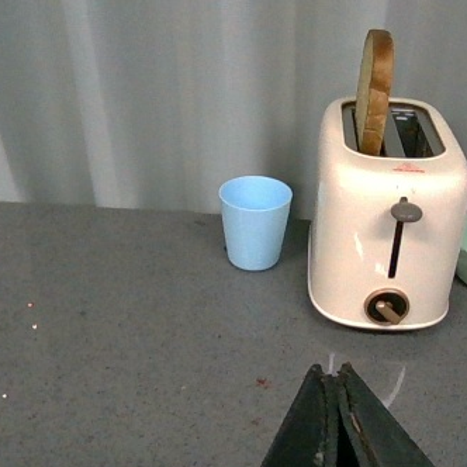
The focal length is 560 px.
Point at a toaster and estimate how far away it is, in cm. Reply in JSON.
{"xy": [390, 213], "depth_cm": 45.3}
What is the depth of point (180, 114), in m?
0.672
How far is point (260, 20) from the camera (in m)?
0.594
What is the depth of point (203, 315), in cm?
55.2
